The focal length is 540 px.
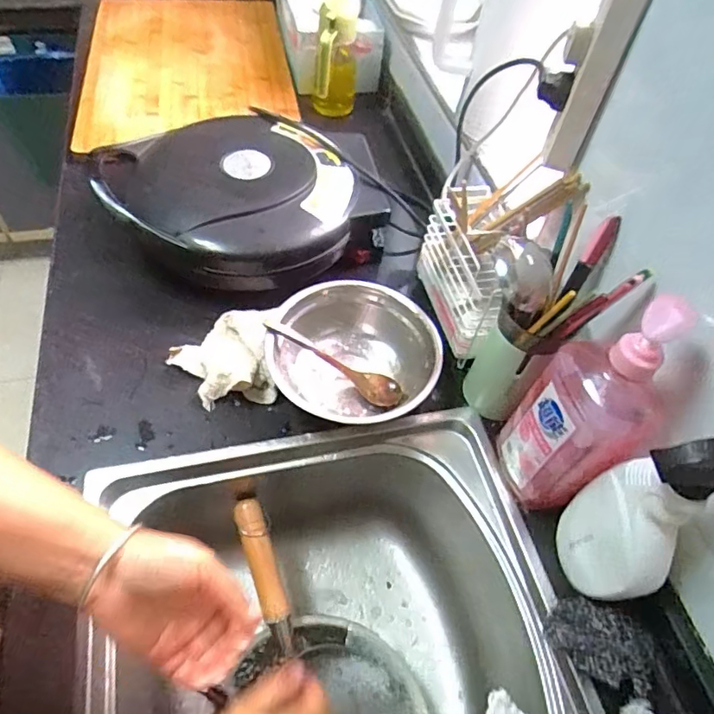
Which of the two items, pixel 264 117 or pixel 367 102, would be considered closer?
pixel 264 117

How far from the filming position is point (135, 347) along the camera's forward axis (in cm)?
64.6

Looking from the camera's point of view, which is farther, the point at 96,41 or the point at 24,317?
the point at 24,317

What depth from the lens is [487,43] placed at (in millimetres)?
743

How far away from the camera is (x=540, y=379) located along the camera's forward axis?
499 mm

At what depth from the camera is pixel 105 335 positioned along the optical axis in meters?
0.653

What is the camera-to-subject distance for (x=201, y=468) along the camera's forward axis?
561 mm

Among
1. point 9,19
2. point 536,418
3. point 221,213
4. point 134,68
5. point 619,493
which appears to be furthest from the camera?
point 9,19

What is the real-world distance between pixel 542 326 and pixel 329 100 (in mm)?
694

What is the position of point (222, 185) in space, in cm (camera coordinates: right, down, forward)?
(-17.2, -21.9, 68.2)

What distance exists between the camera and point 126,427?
57.9cm

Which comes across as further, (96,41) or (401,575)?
(96,41)

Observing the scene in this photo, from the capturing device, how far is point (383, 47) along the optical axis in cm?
95.3

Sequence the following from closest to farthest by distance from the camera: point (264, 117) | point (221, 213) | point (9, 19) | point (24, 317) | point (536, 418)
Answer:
point (536, 418)
point (221, 213)
point (264, 117)
point (9, 19)
point (24, 317)

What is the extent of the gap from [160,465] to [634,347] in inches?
17.85

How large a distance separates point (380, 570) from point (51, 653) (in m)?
0.376

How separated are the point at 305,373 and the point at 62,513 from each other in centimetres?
33.4

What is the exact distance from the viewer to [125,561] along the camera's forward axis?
0.349m

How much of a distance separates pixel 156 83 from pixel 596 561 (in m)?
1.038

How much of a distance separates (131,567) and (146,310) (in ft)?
1.312

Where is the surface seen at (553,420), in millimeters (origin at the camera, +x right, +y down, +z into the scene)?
(172, 56, 474)

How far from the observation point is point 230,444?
22.48 inches

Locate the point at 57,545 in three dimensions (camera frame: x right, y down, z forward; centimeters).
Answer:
(-19.1, 12.1, 33.9)
